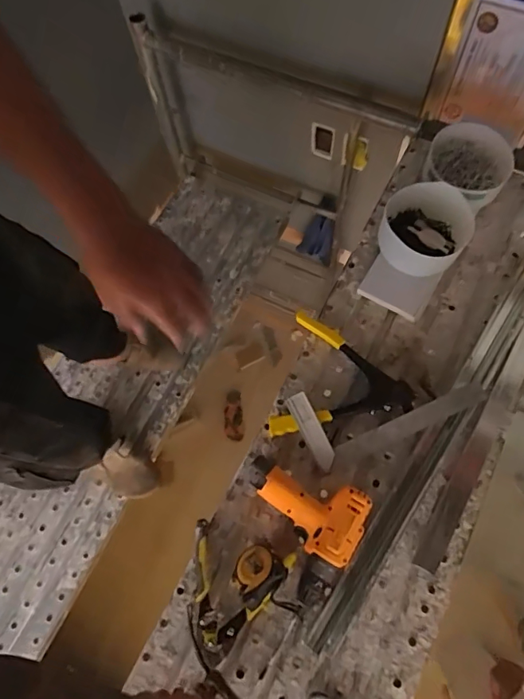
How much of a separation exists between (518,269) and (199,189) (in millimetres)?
1052

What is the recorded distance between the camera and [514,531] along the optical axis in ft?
7.569

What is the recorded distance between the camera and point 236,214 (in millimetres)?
1492

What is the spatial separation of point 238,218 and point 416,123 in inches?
24.49

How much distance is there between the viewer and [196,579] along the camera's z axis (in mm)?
725

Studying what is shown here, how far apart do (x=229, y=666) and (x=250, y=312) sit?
2194 mm

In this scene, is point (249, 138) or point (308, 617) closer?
point (308, 617)

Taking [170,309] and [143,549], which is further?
[143,549]

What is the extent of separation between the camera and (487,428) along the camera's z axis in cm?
177.3

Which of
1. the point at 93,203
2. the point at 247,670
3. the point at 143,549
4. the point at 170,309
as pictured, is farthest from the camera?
the point at 143,549

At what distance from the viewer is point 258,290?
2.422 meters

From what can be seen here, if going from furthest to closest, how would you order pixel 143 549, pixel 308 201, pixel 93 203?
pixel 143 549, pixel 308 201, pixel 93 203

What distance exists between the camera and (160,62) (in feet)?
4.340

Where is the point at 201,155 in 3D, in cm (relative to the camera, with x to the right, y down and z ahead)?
(-20.9, -66.5, 160.5)

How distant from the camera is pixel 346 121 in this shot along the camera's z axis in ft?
3.949

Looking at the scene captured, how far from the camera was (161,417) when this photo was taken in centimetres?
129.8

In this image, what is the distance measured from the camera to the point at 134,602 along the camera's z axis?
214.0cm

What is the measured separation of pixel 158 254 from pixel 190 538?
7.172ft

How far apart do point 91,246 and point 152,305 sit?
8.2cm

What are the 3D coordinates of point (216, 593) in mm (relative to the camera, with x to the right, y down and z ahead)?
(-70, 375, 718)

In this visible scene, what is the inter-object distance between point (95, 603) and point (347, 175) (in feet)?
6.754

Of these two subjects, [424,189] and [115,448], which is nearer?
[424,189]

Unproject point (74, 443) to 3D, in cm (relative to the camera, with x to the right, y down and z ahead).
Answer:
(-30.7, 15.3, 76.7)
